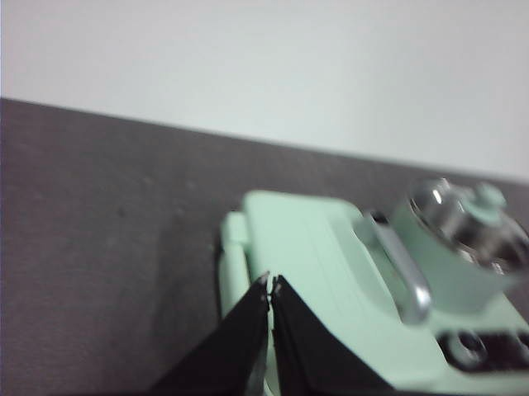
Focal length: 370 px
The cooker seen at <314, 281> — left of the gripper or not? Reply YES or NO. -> NO
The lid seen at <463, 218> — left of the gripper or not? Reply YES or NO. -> NO
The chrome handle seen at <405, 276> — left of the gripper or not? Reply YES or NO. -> NO
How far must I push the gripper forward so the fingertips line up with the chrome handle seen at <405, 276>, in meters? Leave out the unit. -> 0.209
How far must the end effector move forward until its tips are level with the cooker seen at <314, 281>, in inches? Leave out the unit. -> 8.5
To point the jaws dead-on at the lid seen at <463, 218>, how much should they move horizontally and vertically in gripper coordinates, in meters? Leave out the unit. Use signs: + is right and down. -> 0.224, 0.105
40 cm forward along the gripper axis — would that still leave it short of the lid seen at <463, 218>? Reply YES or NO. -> NO
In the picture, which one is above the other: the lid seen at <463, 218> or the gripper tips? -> the lid seen at <463, 218>
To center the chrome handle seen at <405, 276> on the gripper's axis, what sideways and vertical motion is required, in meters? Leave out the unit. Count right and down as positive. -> 0.129, 0.127
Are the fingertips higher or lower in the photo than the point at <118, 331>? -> higher
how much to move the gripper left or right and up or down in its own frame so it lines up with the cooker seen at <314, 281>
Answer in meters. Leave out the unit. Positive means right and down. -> 0.043, 0.138
